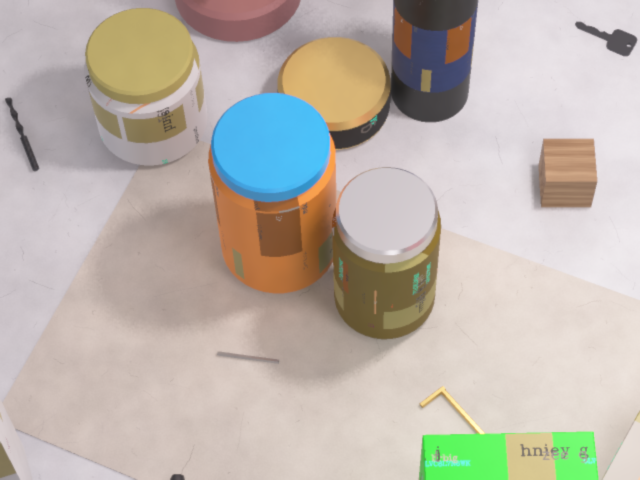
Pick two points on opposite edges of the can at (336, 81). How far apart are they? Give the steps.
Physical span ≈ 8.6 cm
Opposite edges: (301, 46), (381, 126)
Span in pixels = √((381 − 301)² + (126 − 46)²) = 113 px
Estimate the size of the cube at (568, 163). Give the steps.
Physical span ≈ 5.1 cm
Opposite edges: (568, 138), (568, 207)
Span in pixels = 207 − 138 = 69 px
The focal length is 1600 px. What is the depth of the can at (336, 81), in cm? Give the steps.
Distance = focal length × physical span / span in pixels = 1600 × 8.6 / 113 = 121.8 cm
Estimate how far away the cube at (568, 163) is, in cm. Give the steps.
Distance = focal length × physical span / span in pixels = 1600 × 5.1 / 69 = 118.3 cm
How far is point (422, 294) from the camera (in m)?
1.080
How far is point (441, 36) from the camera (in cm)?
112.0
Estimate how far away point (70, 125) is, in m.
1.221
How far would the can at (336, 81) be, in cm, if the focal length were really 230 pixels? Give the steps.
Distance = focal length × physical span / span in pixels = 230 × 8.6 / 113 = 17.5 cm
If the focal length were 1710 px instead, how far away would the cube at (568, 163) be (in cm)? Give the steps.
Distance = focal length × physical span / span in pixels = 1710 × 5.1 / 69 = 126.4 cm
